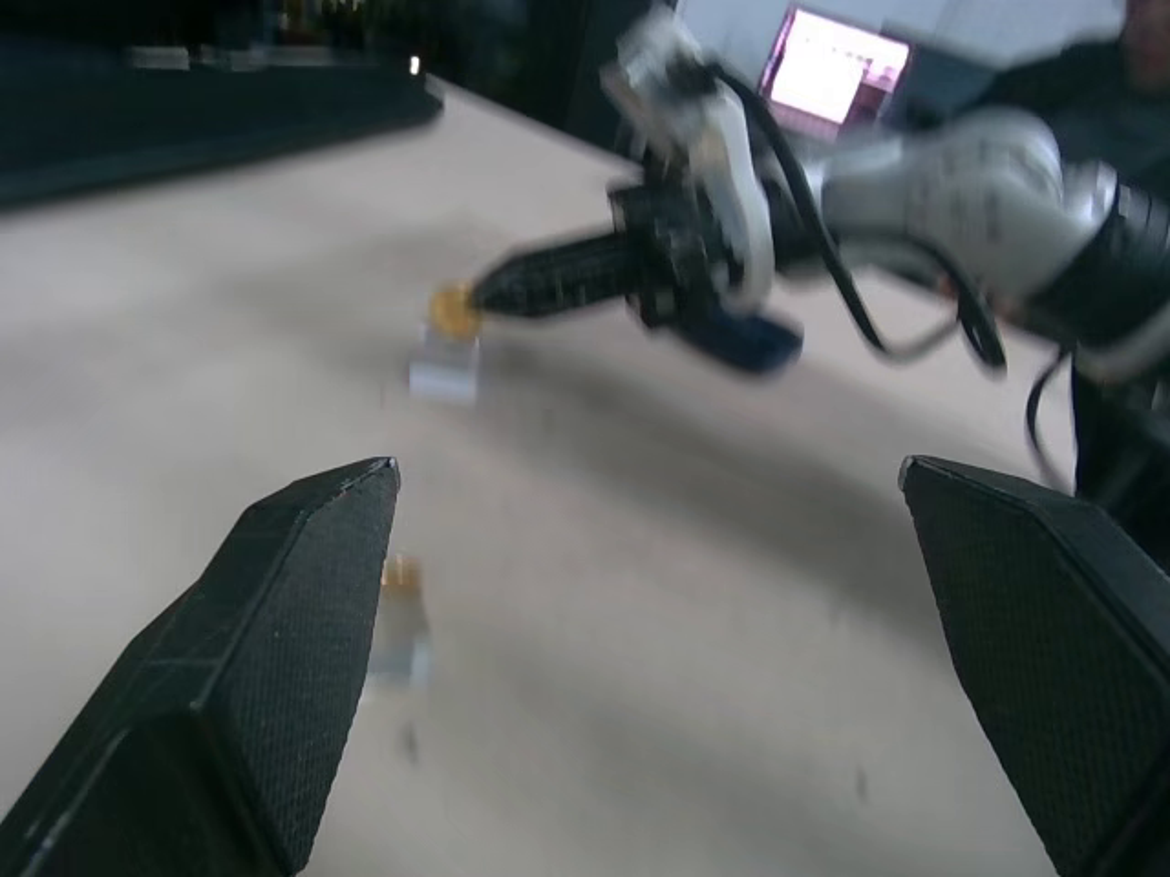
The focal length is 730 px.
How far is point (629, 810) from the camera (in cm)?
18.4
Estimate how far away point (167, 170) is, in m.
0.387
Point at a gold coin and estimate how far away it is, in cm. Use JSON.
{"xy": [452, 318], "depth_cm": 30.2}
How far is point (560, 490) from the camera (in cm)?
27.7
